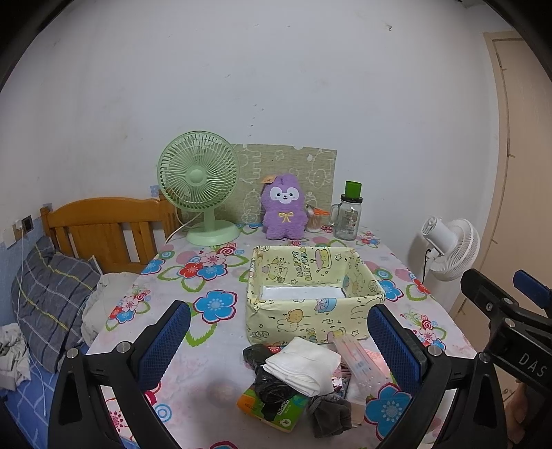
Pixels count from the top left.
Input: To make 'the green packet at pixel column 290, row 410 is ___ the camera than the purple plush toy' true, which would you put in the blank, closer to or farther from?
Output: closer to
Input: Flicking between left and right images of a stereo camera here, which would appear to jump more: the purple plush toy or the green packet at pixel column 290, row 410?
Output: the green packet
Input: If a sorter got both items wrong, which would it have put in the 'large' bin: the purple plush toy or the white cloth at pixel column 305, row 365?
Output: the white cloth
